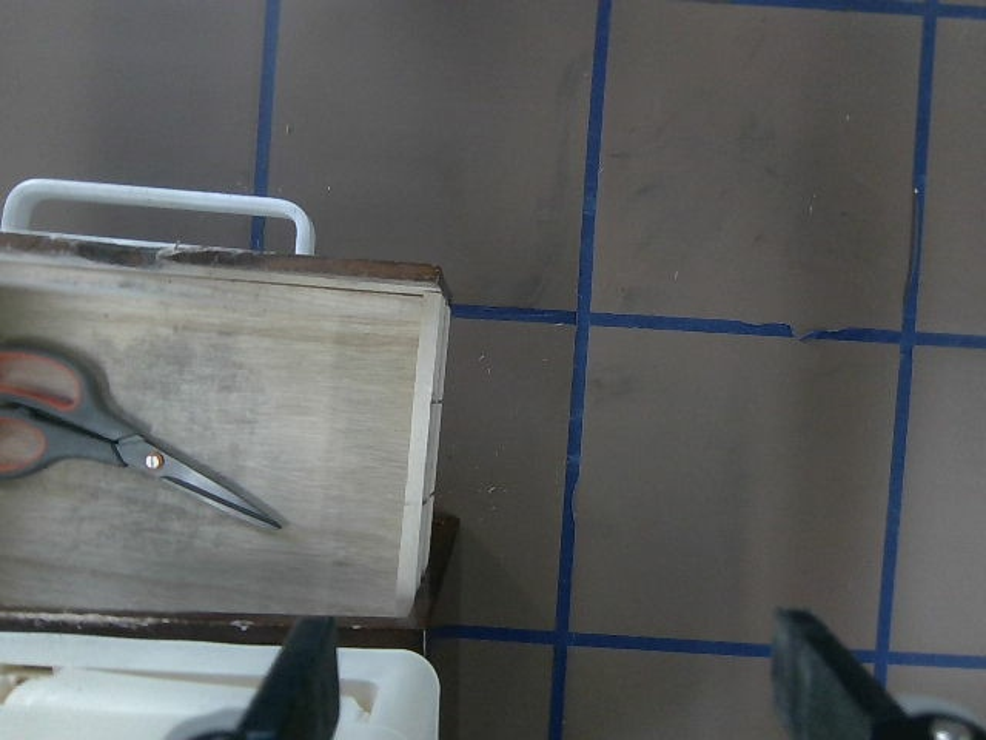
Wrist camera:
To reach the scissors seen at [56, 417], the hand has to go left.
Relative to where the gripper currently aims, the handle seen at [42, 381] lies 278 millimetres to the left and 26 millimetres up.
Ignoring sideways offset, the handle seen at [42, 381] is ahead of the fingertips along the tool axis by 255 millimetres.
